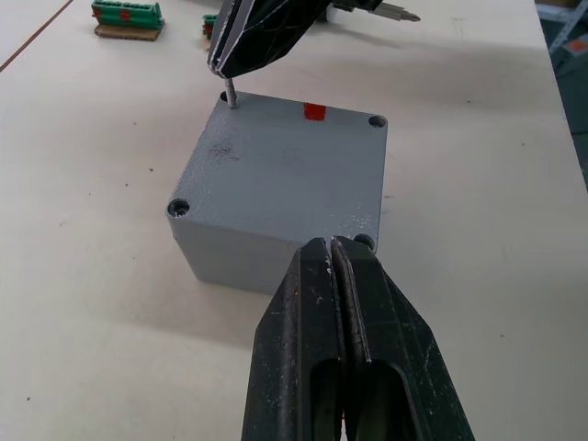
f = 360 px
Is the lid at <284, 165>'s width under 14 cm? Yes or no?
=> Yes
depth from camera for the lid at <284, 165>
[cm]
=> Roughly 14.1 cm
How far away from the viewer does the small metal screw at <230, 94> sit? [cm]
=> Roughly 15.5 cm
